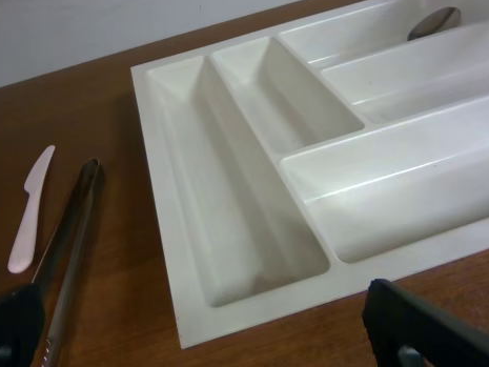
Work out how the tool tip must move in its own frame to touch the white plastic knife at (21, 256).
6.3 inches left, 4.6 inches down and 6.4 inches forward.
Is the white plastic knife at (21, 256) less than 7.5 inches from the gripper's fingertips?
No.
